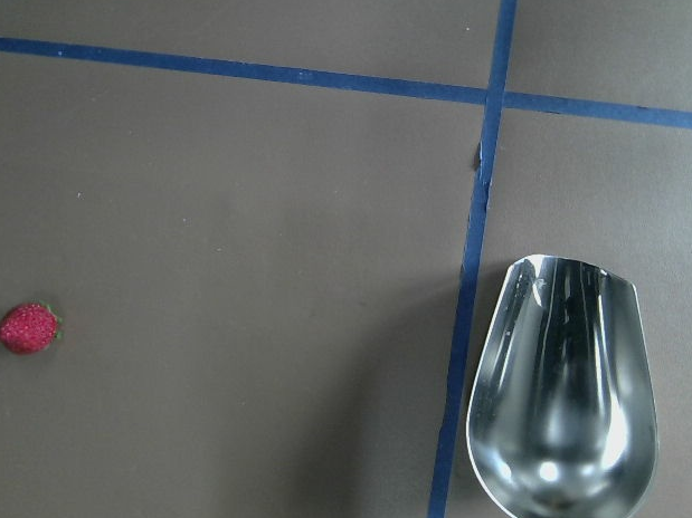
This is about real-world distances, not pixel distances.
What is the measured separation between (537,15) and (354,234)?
0.18 m

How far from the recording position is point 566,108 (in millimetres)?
314

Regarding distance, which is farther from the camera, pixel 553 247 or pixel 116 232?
pixel 116 232

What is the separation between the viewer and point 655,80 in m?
0.31

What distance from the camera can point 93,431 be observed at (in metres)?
0.33

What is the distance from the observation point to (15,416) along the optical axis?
1.099 ft

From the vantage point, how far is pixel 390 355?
0.32m

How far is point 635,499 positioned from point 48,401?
0.35m

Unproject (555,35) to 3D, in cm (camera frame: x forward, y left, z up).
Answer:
(31.6, -12.8, 13.7)

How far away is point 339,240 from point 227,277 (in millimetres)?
75

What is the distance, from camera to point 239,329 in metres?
0.33

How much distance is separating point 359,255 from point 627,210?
16.2cm

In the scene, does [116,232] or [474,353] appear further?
[116,232]

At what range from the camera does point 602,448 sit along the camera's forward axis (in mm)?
273

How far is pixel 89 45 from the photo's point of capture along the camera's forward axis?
13.47 inches

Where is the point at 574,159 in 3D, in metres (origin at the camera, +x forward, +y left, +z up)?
(0.312, -0.138, 0.060)

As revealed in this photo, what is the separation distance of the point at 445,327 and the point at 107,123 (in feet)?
0.83

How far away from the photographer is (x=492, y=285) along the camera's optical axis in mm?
313

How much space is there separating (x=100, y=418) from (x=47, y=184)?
0.16m

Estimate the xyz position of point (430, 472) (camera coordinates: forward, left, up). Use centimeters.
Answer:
(31.1, -5.1, -12.9)

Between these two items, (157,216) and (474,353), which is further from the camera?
(157,216)
